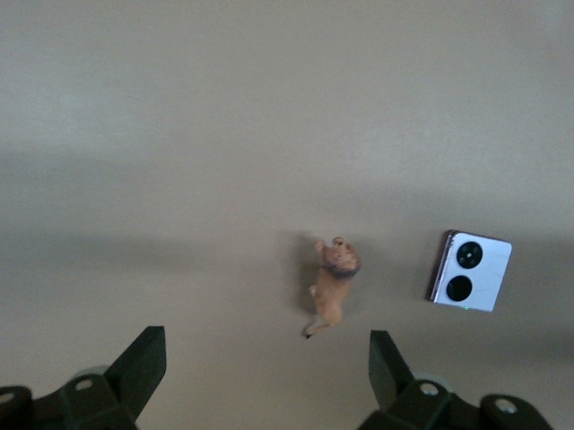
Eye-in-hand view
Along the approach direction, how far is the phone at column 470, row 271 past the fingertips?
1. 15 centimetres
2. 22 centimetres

2.

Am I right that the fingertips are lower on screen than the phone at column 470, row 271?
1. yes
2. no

1.

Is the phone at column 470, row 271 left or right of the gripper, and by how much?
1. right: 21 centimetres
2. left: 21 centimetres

1.

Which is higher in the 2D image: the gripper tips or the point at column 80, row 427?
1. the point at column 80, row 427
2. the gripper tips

2.

